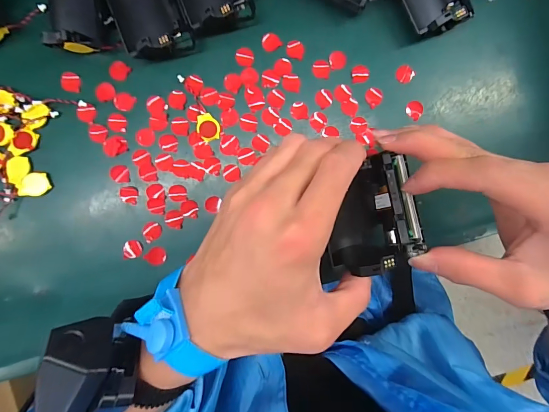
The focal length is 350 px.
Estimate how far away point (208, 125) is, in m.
0.309
